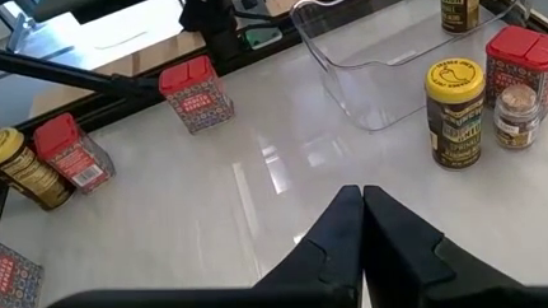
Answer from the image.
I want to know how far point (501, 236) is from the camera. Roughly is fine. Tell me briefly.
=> Approximately 35 centimeters.
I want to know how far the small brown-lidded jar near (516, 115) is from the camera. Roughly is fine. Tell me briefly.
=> Approximately 36 centimeters.
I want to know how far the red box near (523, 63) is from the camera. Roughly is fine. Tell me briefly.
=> Approximately 36 centimeters.
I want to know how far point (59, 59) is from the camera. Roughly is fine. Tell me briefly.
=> Approximately 274 centimeters.
